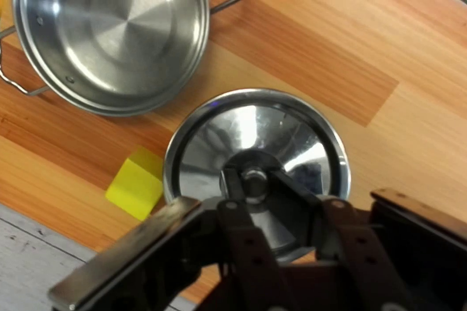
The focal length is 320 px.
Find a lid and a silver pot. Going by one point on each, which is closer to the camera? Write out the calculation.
Lid: pixel (246, 132), depth: about 17.1 cm
Silver pot: pixel (115, 52), depth: about 19.7 cm
Compare the depths: 17.1 < 19.7
Closer to the camera: lid
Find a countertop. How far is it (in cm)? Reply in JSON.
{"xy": [411, 132], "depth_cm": 19.6}
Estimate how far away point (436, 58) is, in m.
0.182
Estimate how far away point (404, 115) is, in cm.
19.4
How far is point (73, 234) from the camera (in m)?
0.245
